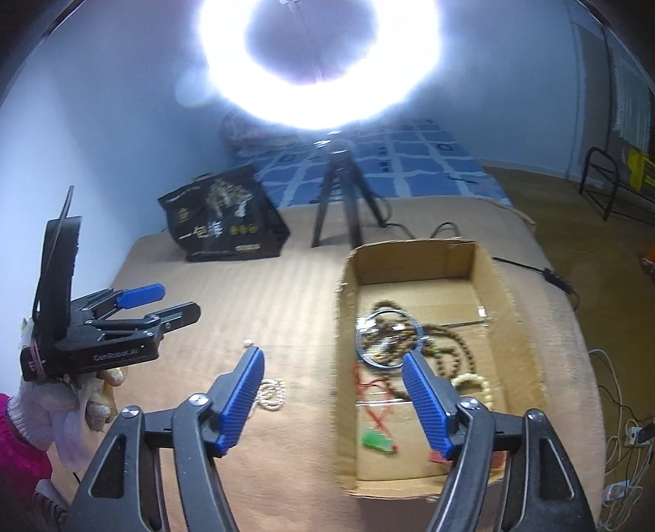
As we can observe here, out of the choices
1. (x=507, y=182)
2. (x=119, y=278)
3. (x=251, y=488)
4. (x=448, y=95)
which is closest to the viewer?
(x=251, y=488)

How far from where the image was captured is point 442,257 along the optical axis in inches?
11.66

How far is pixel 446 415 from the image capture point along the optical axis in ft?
0.225

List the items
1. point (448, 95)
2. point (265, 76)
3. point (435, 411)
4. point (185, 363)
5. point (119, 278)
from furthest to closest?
point (448, 95)
point (119, 278)
point (185, 363)
point (265, 76)
point (435, 411)

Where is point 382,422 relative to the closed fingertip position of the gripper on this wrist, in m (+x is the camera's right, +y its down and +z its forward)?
(0.048, 0.093, 0.079)

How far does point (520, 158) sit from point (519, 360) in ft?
5.814

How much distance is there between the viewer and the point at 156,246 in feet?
1.830

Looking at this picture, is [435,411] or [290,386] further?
[290,386]

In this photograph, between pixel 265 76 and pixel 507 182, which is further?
pixel 507 182

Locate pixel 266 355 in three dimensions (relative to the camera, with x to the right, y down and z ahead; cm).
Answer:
(-7.8, 8.7, 29.3)

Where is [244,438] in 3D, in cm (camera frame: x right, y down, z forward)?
(-9.1, 16.5, 22.0)

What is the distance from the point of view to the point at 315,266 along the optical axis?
0.390 meters

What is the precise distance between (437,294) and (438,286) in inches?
0.55

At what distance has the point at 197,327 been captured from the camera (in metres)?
0.343

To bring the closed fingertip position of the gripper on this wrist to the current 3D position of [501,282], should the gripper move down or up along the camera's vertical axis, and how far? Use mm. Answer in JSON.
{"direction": "up", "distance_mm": 39}

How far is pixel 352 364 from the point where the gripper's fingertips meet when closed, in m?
0.121

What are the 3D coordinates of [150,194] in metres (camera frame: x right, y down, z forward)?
(-0.586, -0.292, 0.633)

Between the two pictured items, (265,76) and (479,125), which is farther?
(479,125)

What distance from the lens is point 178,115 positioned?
26.42 inches

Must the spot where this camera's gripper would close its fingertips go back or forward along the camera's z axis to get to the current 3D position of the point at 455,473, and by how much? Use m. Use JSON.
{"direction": "back", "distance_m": 0.084}

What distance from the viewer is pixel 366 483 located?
6.50 inches

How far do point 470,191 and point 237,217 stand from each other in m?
0.504

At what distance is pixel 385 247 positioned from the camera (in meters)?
0.296

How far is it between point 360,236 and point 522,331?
0.770 feet

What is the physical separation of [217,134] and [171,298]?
2.985 ft

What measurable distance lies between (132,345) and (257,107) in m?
0.289

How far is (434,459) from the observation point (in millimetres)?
144
